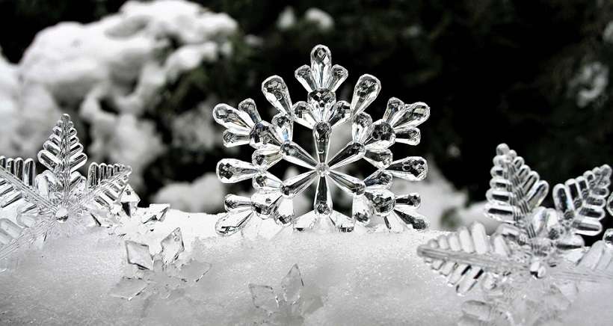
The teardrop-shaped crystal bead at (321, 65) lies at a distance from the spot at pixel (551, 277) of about fourteen centimetres.
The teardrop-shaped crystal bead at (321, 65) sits forty-two centimetres from the camera.
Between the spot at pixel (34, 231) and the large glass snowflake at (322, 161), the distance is fifteen centimetres.
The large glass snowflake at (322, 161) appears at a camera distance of forty-two centimetres.
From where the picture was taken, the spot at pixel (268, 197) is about forty-two centimetres away.
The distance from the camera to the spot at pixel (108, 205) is forty-four centimetres.
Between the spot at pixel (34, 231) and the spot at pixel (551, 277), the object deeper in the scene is the spot at pixel (34, 231).
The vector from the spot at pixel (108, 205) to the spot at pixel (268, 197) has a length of nine centimetres.
